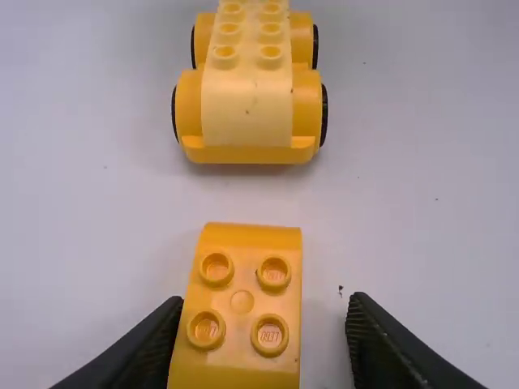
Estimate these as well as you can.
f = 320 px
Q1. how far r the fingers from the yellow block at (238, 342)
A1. About 1.8 centimetres.

